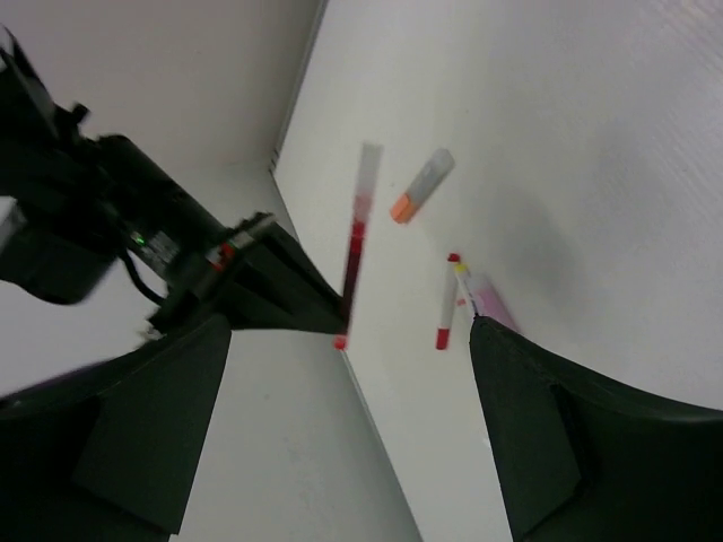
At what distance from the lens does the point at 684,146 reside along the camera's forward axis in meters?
0.287

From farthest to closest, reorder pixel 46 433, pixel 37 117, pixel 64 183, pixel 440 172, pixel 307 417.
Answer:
pixel 307 417 > pixel 440 172 > pixel 64 183 > pixel 37 117 > pixel 46 433

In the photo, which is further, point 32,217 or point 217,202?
point 217,202

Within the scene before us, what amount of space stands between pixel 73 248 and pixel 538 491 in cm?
30.8

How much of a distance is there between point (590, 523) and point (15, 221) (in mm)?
343

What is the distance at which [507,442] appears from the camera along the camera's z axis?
0.113 meters

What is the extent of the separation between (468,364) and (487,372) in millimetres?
389

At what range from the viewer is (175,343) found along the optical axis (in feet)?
0.377

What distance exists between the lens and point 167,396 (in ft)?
0.347

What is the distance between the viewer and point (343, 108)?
0.639 metres

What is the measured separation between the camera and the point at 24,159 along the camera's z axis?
246 mm

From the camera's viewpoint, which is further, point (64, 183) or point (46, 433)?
point (64, 183)

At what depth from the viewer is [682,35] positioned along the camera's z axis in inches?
10.93

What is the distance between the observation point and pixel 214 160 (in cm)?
94.2

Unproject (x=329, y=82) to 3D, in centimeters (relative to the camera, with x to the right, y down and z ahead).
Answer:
(-5.5, -28.3, 66.3)

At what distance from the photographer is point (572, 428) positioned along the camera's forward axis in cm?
7.8

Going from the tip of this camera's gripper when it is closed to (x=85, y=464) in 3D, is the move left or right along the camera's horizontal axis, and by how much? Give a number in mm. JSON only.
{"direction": "left", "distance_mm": 42}

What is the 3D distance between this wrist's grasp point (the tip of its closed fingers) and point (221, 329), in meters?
0.042

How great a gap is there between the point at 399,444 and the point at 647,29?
58.3 cm

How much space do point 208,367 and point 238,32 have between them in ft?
2.416

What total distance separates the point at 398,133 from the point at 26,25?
1.713 feet

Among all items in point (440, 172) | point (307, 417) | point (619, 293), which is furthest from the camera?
point (307, 417)

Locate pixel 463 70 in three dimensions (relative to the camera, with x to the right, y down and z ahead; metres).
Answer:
(0.097, -0.199, 0.436)

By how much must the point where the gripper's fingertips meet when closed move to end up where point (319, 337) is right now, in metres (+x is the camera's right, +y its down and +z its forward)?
(-0.082, 0.106, 0.692)

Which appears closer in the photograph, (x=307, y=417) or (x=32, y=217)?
(x=32, y=217)

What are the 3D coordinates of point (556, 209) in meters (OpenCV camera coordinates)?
(0.162, -0.053, 0.374)

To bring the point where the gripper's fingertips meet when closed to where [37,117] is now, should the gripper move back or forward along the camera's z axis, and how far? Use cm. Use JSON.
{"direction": "forward", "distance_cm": 9.4}
